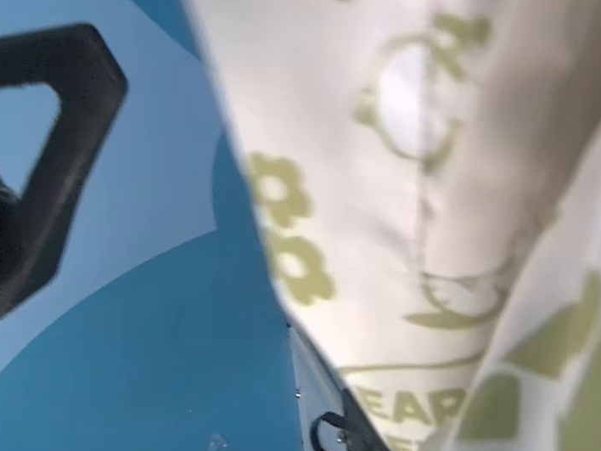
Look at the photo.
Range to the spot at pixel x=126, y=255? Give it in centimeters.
57.9 cm
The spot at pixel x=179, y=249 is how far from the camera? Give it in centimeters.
59.0 cm
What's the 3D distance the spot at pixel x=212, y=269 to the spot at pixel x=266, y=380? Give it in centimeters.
14.3 cm
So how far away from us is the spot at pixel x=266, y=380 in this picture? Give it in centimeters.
65.9 cm
